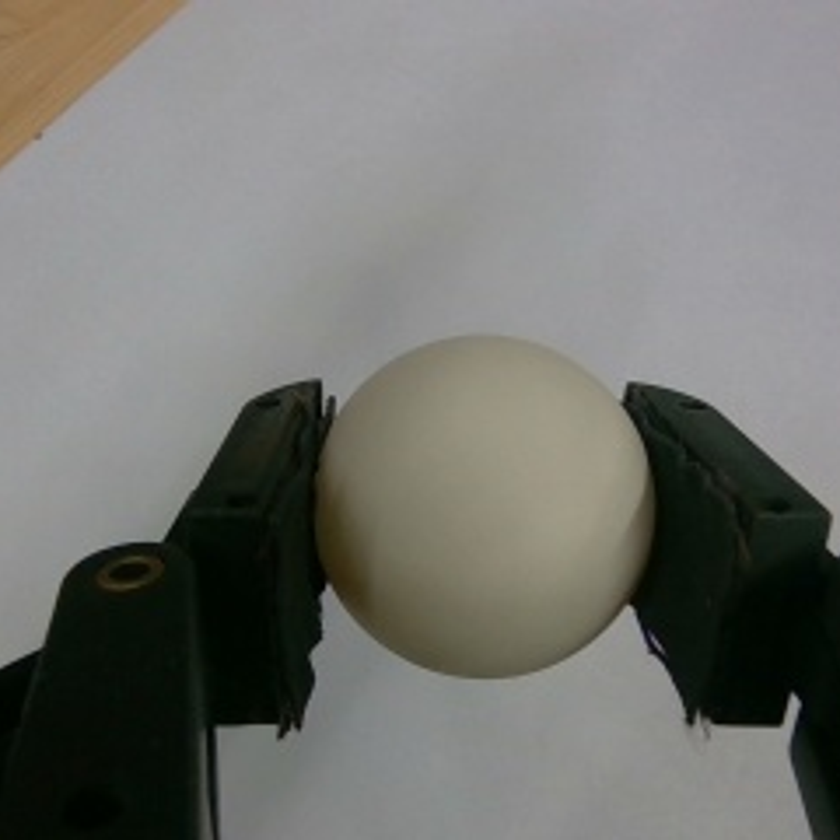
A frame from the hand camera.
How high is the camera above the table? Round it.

About 24 centimeters.

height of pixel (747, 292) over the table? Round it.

About 0 centimeters.

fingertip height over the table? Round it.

About 13 centimeters.

